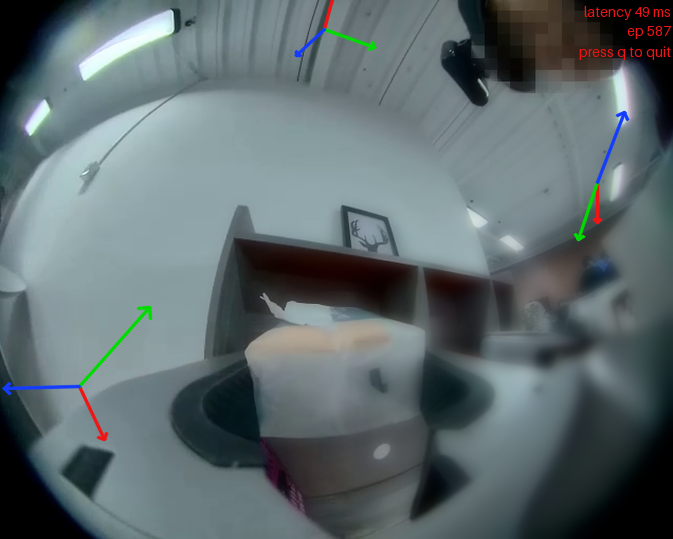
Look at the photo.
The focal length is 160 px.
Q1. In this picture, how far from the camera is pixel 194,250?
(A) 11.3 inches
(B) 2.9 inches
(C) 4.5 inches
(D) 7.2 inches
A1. (A) 11.3 inches

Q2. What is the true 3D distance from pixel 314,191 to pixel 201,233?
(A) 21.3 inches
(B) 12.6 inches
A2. (B) 12.6 inches

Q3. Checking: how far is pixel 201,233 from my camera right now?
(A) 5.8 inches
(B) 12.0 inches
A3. (B) 12.0 inches

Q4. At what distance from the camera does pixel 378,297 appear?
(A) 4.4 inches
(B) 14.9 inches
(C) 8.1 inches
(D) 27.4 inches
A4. (B) 14.9 inches

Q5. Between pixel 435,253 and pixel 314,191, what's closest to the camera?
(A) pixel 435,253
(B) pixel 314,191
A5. (B) pixel 314,191

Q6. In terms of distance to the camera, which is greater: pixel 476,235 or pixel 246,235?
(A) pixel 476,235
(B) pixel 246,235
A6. (A) pixel 476,235

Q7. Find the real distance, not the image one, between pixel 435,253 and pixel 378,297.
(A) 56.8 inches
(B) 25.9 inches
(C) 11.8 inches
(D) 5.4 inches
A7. (C) 11.8 inches

